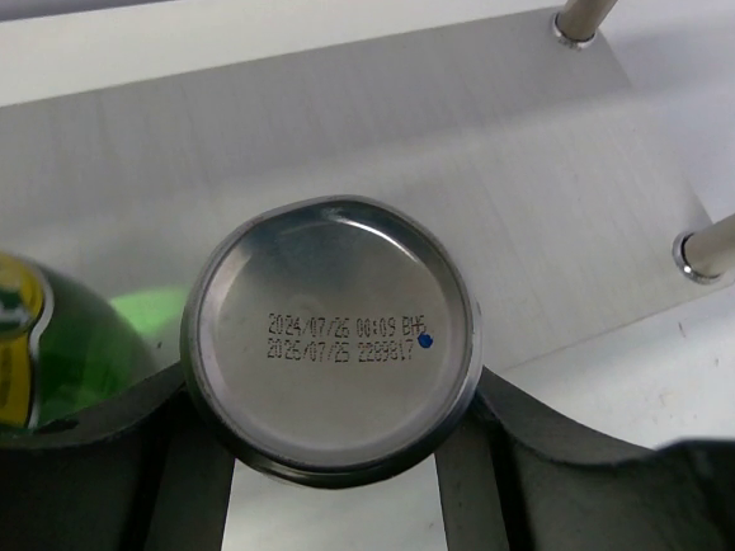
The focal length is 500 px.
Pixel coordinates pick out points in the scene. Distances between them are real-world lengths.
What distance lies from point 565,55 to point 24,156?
0.301m

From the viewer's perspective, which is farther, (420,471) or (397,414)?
(420,471)

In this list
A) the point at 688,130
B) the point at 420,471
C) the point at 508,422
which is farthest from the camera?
the point at 688,130

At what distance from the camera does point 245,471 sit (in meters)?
0.261

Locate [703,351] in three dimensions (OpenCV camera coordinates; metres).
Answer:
(0.221, 0.050, 0.326)

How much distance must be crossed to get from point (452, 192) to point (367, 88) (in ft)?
0.245

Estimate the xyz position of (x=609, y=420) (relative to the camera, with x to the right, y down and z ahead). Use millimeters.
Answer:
(147, 88, 301)

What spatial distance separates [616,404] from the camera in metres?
0.304

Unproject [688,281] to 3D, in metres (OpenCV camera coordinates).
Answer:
(0.171, 0.003, 0.264)

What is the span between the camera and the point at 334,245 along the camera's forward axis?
0.095m

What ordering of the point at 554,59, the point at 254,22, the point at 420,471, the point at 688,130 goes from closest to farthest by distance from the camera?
the point at 420,471
the point at 554,59
the point at 254,22
the point at 688,130

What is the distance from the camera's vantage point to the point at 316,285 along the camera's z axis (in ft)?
0.301

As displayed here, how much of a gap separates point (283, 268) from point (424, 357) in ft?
0.100

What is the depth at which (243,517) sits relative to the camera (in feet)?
0.831

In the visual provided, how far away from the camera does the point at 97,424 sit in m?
0.074

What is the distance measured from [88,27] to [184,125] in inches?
6.17

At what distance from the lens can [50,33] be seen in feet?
1.063

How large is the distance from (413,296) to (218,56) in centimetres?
31.1

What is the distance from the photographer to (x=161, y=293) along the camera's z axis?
0.718ft

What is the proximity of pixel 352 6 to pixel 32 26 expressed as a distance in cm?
21.8

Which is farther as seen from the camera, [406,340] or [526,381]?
[526,381]

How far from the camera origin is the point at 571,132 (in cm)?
28.3

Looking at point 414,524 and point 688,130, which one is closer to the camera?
point 414,524
